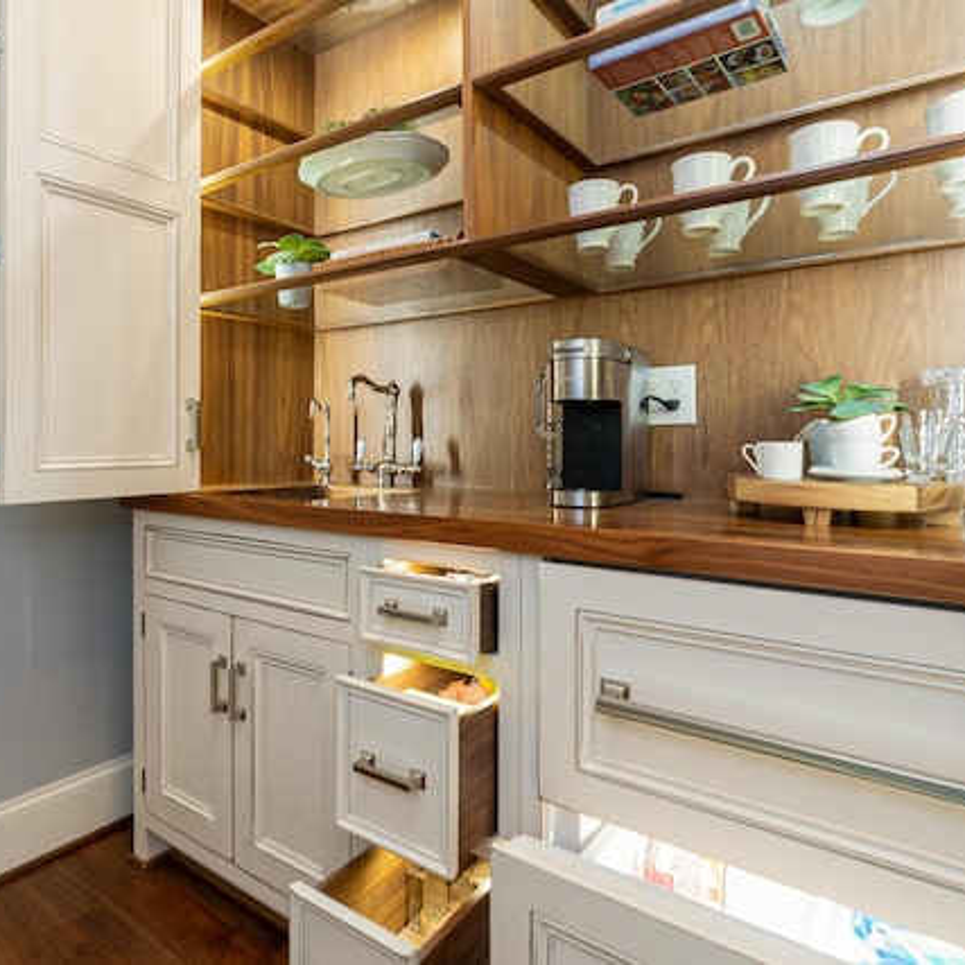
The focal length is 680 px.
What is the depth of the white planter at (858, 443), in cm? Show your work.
Endpoints: (807, 436), (895, 434)
Actual size ~ 13.9 cm
Apparent size = sqrt((895 - 807)**2 + (436 - 434)**2) = 88 px
Distance from the camera = focal length * actual size / apparent size = 680 * 13.9 / 88 = 107.4 cm
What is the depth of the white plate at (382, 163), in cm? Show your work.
Endpoints: (306, 186), (445, 145)
Actual size ~ 34.8 cm
Apparent size = sqrt((445 - 306)**2 + (186 - 145)**2) = 145 px
Distance from the camera = focal length * actual size / apparent size = 680 * 34.8 / 145 = 163.2 cm
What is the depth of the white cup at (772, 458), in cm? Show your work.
Endpoints: (740, 454), (804, 454)
Actual size ~ 10.1 cm
Apparent size = 804 - 740 = 64 px
Distance from the camera = focal length * actual size / apparent size = 680 * 10.1 / 64 = 107.3 cm
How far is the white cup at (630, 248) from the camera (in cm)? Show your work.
Endpoints: (648, 220), (612, 271)
Actual size ~ 12.4 cm
Apparent size = sqrt((648 - 612)**2 + (271 - 220)**2) = 62 px
Distance from the camera = focal length * actual size / apparent size = 680 * 12.4 / 62 = 136.0 cm
